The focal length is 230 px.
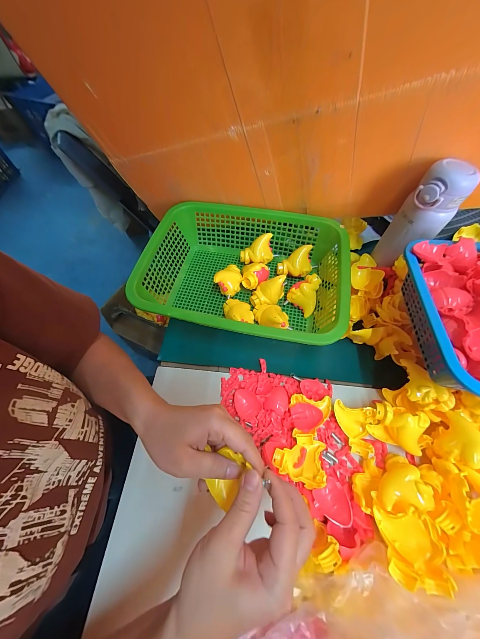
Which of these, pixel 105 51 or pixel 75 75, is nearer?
pixel 105 51

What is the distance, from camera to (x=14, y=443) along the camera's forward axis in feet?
0.670

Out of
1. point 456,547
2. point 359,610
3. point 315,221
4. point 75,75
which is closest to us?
point 359,610

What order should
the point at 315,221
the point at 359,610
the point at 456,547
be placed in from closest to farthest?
1. the point at 359,610
2. the point at 456,547
3. the point at 315,221

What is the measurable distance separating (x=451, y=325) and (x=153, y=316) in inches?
37.09

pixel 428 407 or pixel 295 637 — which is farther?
pixel 428 407

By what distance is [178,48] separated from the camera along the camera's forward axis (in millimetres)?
207

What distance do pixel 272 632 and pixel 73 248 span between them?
2058 millimetres

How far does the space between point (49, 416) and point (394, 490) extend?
0.395 metres

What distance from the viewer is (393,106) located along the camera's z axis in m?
0.287

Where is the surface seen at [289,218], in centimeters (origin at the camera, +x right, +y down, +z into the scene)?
(9.5, -19.6, 45.2)

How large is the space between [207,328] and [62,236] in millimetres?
1870

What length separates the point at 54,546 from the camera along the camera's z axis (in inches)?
8.82

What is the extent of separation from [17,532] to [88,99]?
20.46 inches

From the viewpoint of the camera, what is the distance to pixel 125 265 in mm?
1638

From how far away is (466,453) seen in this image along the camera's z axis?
279mm

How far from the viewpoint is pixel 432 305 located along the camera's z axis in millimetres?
282

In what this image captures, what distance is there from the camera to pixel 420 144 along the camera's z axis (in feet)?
1.044

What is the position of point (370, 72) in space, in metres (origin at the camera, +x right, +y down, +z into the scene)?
(0.183, -0.348, 0.329)

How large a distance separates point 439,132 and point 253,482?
0.466 meters

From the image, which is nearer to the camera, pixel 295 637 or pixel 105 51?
pixel 295 637

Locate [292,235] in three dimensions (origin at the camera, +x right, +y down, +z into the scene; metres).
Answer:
(0.108, -0.170, 0.475)

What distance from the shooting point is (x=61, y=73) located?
0.317m
